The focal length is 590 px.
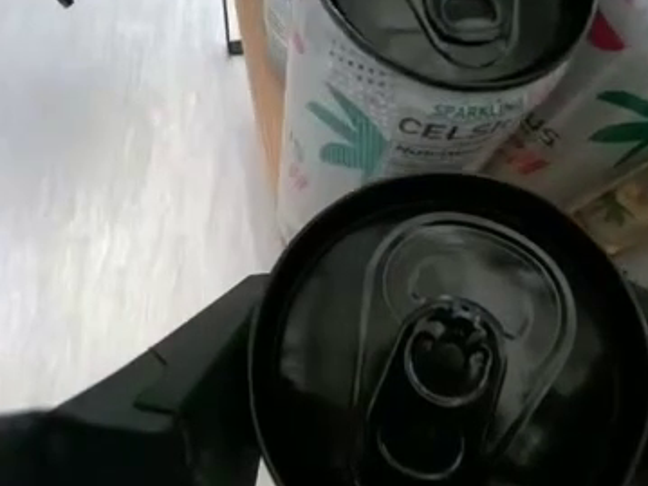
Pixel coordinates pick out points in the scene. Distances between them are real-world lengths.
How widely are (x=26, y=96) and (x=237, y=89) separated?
0.14 m

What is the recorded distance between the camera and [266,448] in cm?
8.4

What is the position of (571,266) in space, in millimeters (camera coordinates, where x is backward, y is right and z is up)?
(-86, 38, -4)

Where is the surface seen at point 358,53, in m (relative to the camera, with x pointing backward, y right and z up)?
(-0.097, 0.006, 0.032)

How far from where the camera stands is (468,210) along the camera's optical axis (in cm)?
9.0

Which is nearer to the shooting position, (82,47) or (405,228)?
(405,228)

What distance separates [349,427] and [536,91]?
0.07 m

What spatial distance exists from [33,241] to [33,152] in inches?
2.42

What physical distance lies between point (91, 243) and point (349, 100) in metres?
0.32

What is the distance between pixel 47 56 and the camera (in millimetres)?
421

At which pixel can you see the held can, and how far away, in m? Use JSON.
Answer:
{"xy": [450, 367], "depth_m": 0.082}

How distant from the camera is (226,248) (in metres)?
0.40

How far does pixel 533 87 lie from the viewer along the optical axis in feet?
0.33

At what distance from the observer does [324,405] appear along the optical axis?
3.36 inches

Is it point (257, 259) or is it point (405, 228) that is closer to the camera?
point (405, 228)

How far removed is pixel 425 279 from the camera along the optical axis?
8.7 centimetres

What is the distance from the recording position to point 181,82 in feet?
1.40

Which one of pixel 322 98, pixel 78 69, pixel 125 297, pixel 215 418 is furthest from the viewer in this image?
pixel 78 69
